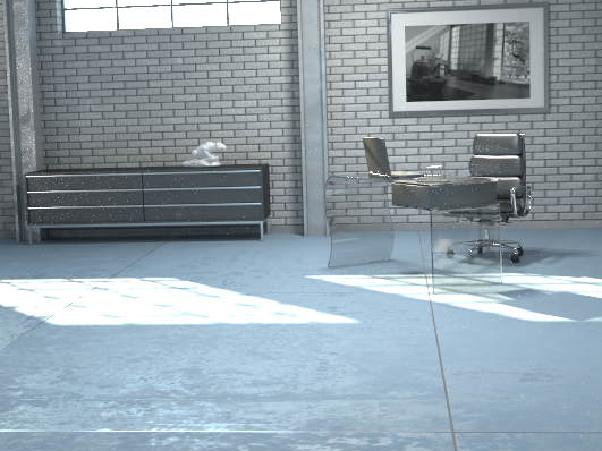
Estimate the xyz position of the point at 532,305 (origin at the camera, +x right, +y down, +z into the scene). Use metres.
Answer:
(1.41, 0.49, 6.17)

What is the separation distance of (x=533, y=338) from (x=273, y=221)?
185 inches

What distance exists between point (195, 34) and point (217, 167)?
132 cm

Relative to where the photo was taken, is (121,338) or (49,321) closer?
(121,338)

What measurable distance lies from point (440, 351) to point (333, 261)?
2.66 meters

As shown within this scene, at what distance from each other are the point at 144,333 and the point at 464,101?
4.78 m

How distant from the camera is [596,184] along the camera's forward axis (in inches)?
372

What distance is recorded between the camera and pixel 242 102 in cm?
964

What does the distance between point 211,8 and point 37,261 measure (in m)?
3.05

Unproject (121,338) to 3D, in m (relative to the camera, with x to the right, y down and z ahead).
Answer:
(-1.00, 0.63, 5.63)

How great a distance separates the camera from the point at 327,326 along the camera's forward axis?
227 inches

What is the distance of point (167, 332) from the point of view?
5738 millimetres

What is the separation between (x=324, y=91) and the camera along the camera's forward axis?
9266 millimetres

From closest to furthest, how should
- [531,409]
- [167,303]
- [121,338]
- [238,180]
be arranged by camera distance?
[531,409], [121,338], [167,303], [238,180]

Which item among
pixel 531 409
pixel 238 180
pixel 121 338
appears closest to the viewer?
pixel 531 409

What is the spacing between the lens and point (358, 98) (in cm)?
954

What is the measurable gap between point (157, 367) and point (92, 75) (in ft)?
17.7

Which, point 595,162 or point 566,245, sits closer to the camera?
point 566,245

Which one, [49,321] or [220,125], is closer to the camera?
[49,321]

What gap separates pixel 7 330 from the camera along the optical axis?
233 inches

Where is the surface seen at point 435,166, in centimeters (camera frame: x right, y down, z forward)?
(128, -57, 955)

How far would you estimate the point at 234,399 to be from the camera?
4.43 meters

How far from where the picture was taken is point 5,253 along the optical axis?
9.00 meters
